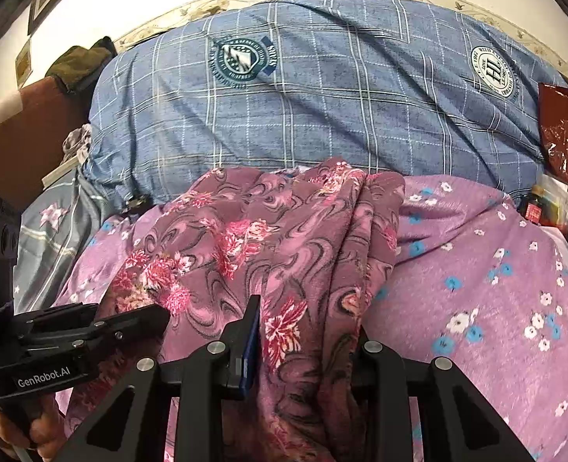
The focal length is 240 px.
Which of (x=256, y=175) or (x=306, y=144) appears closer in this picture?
(x=256, y=175)

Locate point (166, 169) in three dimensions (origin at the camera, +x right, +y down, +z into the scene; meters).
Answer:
(-0.265, -0.138, 0.481)

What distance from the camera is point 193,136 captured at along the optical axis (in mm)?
452

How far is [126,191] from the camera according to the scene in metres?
0.501

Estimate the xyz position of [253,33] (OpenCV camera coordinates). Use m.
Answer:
(-0.065, -0.406, 0.366)

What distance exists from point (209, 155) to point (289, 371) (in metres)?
0.458

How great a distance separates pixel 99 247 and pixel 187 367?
18.14 inches

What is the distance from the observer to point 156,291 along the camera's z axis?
0.148 metres

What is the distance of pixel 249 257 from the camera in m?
0.149

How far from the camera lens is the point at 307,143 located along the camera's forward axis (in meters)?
0.423

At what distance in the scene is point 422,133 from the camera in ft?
1.210

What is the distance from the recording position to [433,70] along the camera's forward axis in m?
0.308

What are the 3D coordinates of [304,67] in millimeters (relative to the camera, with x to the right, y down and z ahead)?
(37, -312, 377)

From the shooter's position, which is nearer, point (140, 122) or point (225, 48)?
point (225, 48)

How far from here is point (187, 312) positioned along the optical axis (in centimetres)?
13.2

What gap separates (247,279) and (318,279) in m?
0.052

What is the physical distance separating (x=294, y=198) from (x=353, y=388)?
0.473ft

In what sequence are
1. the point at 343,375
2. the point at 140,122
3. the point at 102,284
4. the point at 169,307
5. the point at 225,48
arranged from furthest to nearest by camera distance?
the point at 140,122 > the point at 225,48 > the point at 102,284 > the point at 169,307 > the point at 343,375

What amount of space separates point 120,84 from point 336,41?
53.7cm

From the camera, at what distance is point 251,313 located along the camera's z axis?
4.03 inches

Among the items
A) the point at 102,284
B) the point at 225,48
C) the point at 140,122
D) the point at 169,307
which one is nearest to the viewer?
the point at 169,307

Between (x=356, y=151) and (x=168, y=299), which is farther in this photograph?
(x=356, y=151)

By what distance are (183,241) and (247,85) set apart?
38.4 centimetres
